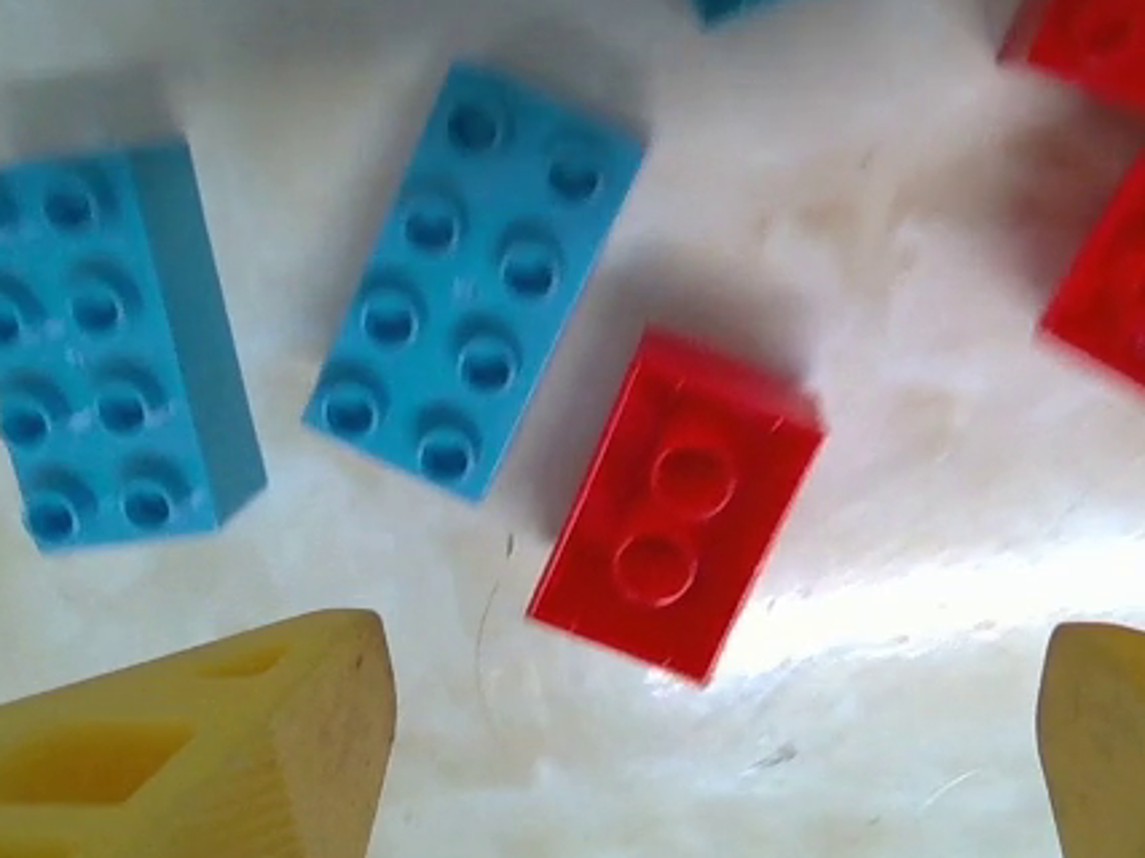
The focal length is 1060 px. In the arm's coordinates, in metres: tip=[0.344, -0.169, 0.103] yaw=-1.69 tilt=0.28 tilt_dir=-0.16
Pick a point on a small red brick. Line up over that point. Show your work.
Small red brick: at (671, 502)
Spot straight below the gripper: (711, 428)
Offset right in the picture ≈ -0.007 m
Offset up in the picture ≈ -0.012 m
Picture right, in the arm's axes = (cos(yaw), sin(yaw)) = (cos(-1.69), sin(-1.69)) = (-0.119, -0.993)
Picture up, in the arm's axes = (-sin(yaw), cos(yaw)) = (0.993, -0.119)
Move = offset right × picture right + offset up × picture up = -0.007 × (-0.119, -0.993) + (-0.012) × (0.993, -0.119) = (-0.011, 0.008) m
Goal = tip + move = (0.344, -0.169) + (-0.011, 0.008) = (0.333, -0.161) m
Length of the move = √((-0.011)² + 0.008²) = 0.014 m
Lined up before the move (within 0.02 m)? 0.014 < 0.02, so yes
